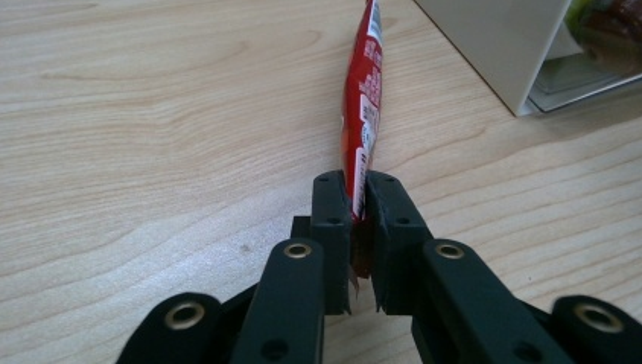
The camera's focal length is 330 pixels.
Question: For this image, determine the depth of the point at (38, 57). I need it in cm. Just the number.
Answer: 16.4

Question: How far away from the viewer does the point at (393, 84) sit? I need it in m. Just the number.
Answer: 0.171

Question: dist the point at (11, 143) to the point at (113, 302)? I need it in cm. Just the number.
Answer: 8.7

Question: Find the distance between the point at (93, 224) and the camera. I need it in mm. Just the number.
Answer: 121

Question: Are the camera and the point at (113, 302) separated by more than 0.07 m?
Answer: yep

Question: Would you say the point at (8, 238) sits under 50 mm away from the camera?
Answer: nope

